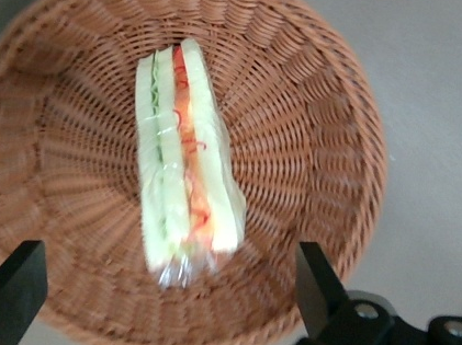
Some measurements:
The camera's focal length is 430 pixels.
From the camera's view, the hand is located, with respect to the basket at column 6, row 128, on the right.
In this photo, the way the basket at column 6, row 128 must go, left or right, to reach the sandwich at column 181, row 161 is right.
